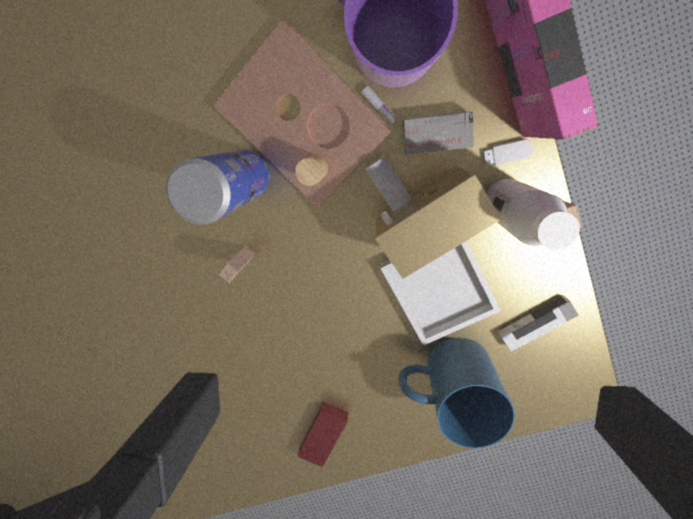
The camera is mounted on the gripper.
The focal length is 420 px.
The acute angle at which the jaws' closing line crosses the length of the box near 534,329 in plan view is 35 deg.
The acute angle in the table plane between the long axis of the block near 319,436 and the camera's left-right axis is 66 deg.
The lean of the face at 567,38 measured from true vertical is 90 deg.
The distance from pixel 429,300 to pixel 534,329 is 120 mm.
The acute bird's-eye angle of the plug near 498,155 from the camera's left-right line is 13 deg.
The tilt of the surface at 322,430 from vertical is 90 deg.
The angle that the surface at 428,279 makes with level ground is 0 deg.
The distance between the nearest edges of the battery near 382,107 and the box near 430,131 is 5 mm.
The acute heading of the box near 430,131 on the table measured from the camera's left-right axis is 6 deg.
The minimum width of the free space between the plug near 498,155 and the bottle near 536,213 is 17 mm.
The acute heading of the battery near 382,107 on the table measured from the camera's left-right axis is 45 deg.
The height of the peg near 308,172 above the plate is 43 mm.
